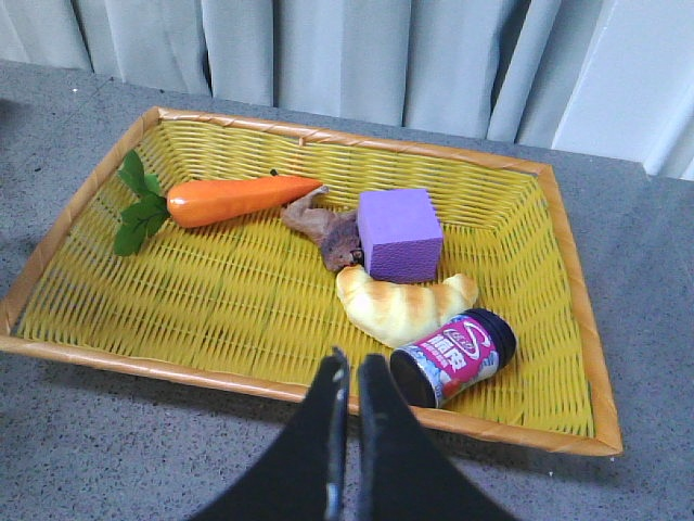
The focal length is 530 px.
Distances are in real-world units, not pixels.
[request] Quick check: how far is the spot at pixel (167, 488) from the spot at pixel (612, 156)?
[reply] Estimated: 61 centimetres.
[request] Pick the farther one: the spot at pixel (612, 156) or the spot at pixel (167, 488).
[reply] It would be the spot at pixel (612, 156).
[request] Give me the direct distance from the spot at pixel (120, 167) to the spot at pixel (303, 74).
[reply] Approximately 28 centimetres.
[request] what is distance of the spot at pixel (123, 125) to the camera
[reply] 61 centimetres, roughly.
